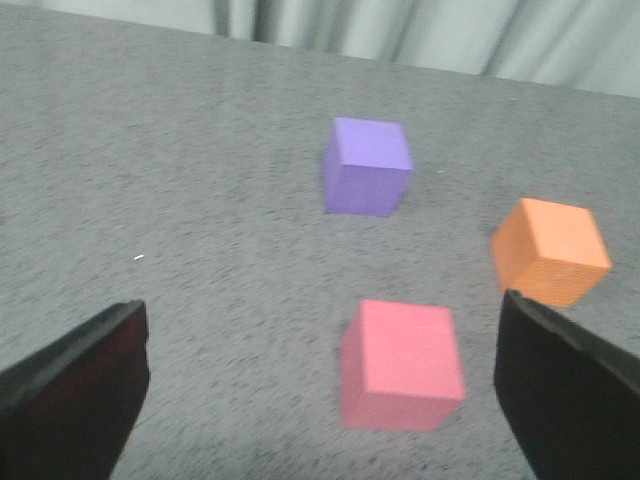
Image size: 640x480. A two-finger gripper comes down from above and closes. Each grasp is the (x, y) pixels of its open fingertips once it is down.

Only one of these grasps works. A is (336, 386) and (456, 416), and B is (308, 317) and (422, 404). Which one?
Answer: A

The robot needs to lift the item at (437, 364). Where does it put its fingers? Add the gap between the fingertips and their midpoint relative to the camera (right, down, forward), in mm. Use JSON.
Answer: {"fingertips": [[333, 335], [453, 423]], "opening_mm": 90, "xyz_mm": [45, 102, 314]}

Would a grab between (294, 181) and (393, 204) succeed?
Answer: No

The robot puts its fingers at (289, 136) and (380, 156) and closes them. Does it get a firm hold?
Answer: No

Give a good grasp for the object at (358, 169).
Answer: [[317, 166], [412, 189]]

